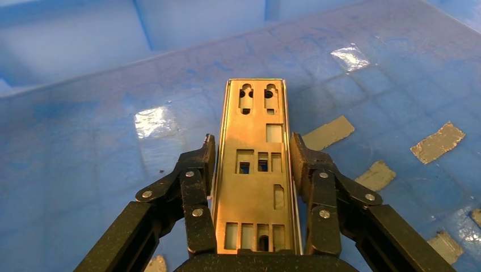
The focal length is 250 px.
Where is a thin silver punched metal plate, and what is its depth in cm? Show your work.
Location: (258, 169)
Edges: (216, 171), (290, 163)
Apparent size = sqrt((290 - 216)^2 + (171 - 163)^2) = 74 px
Actual size ≈ 4.5 cm
Depth = focal length * actual size / apparent size = 250 * 4.5 / 74 = 15.2 cm
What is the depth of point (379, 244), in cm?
9.3
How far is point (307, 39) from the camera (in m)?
0.237
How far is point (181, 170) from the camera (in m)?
0.123
